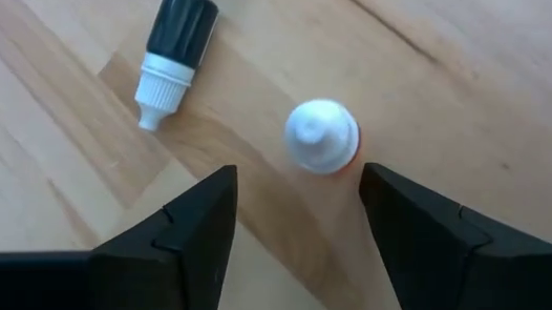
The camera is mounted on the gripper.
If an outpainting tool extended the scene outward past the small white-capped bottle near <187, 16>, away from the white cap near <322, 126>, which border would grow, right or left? left
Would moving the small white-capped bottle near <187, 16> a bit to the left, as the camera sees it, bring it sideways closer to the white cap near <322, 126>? no
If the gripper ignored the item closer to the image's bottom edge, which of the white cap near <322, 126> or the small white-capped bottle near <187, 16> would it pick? the small white-capped bottle
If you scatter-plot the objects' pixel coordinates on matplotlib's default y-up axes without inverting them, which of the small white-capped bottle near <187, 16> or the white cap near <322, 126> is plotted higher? the white cap
